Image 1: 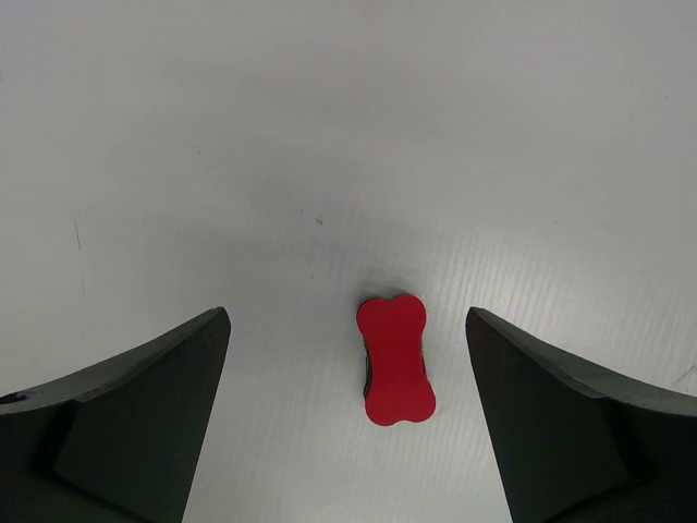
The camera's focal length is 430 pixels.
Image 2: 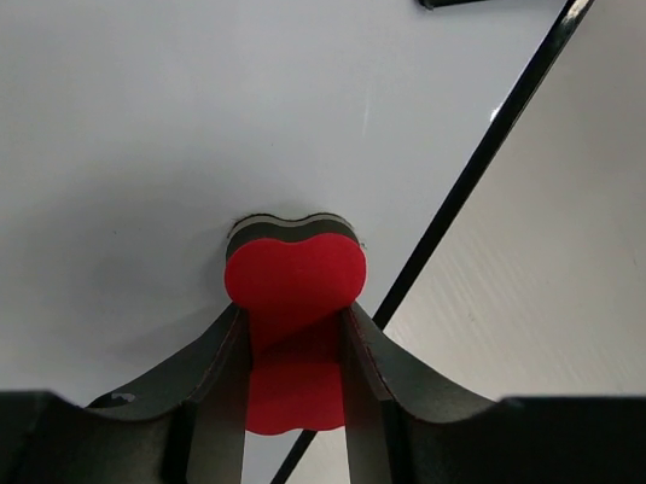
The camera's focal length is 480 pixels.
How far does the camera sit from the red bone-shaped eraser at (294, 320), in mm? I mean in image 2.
Around 135 mm.
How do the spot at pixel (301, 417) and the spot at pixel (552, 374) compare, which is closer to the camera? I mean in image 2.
The spot at pixel (301, 417).
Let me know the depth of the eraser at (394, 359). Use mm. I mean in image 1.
Around 240 mm.
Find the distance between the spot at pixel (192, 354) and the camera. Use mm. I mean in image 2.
Around 95 mm.
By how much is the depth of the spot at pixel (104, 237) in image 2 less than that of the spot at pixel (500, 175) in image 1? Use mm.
99 mm.
